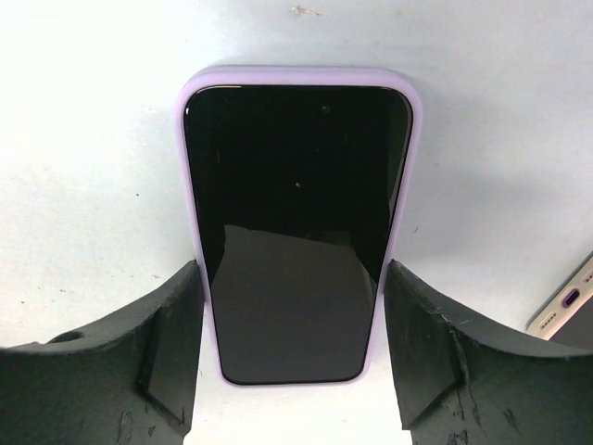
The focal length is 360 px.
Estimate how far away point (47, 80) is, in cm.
10.7
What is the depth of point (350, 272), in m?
0.140
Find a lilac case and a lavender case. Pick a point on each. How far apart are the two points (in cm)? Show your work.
Lilac case: pixel (215, 76), depth ≈ 10.1 cm
Lavender case: pixel (247, 78), depth ≈ 10.1 cm
Gap across the image ≈ 0.9 cm
Depth gap = 10.1 − 10.1 = 0.0 cm
Straight-line distance = √(gap across the image² + depth gap²) = √(0.9² + 0.0²) = 0.9 cm
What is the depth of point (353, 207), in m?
0.124
